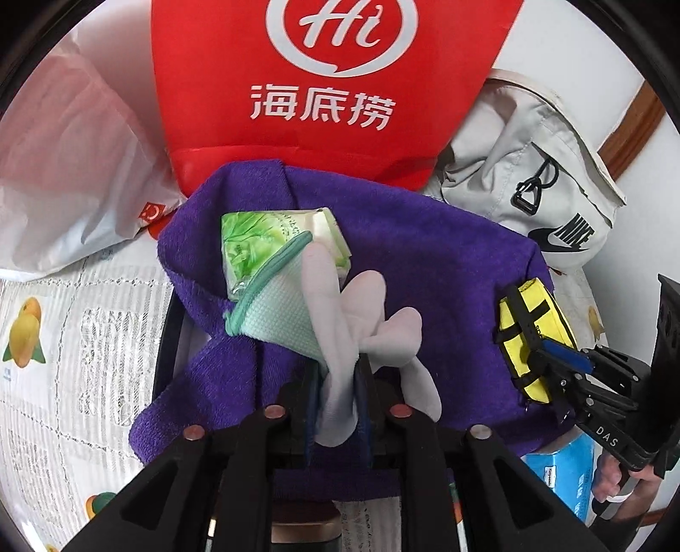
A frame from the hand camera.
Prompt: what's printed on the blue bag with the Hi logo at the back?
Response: The bag is red; it says Hi 海底捞.

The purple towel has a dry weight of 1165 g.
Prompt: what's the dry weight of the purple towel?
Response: The purple towel weighs 1165 g dry.

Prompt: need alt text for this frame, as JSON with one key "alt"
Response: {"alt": "Wrist camera view of a robot gripper holding a pale glove with a teal cuff over a purple towel, with a red bag behind"}

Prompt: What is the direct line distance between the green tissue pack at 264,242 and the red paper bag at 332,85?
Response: 11.1 cm.

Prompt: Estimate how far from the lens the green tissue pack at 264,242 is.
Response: 14.5 cm.

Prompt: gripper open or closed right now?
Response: Closed, on the glove.

